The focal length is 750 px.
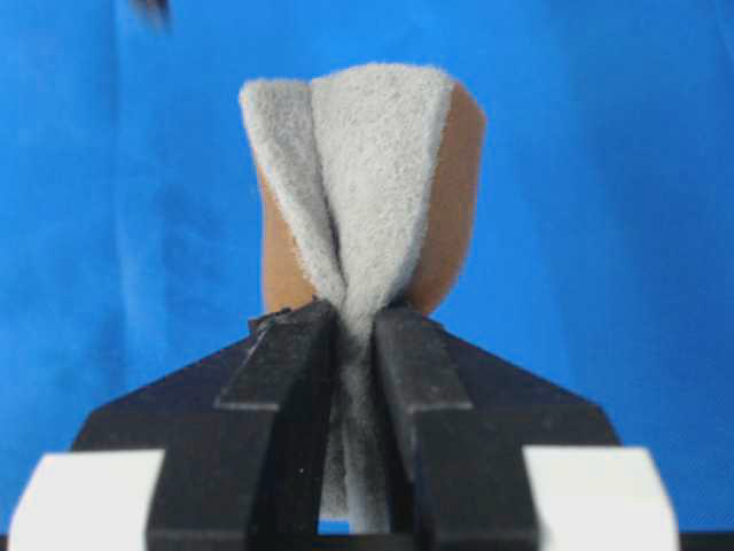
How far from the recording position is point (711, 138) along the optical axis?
32.1cm

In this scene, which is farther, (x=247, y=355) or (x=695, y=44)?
(x=695, y=44)

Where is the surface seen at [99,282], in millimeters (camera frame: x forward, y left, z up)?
(318, 112, 1)

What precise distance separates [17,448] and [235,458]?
0.841 ft

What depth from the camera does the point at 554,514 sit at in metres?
0.067

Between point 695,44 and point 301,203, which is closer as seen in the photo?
point 301,203

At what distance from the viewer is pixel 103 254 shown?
1.061 feet

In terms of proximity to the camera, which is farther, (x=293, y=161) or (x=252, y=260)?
(x=252, y=260)

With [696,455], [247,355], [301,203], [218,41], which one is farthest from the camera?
[218,41]

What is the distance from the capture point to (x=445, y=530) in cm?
6.4

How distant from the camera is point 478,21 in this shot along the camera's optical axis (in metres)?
0.353

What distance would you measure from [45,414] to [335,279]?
0.196m

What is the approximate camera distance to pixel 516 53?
1.132 ft

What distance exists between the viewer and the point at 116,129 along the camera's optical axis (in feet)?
1.140

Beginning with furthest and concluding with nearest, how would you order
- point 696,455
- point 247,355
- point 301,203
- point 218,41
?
point 218,41 → point 696,455 → point 301,203 → point 247,355

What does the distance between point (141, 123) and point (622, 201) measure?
219mm

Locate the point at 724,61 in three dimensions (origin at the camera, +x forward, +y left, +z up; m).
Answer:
(0.334, -0.163, 0.101)

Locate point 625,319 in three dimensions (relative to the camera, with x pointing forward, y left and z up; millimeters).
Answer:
(294, -104, -13)

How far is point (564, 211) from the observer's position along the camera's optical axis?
1.031 ft

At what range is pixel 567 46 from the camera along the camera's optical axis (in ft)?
1.129

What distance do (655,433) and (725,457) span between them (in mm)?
25

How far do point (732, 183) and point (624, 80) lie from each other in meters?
0.066

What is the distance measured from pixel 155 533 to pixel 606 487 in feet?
0.134
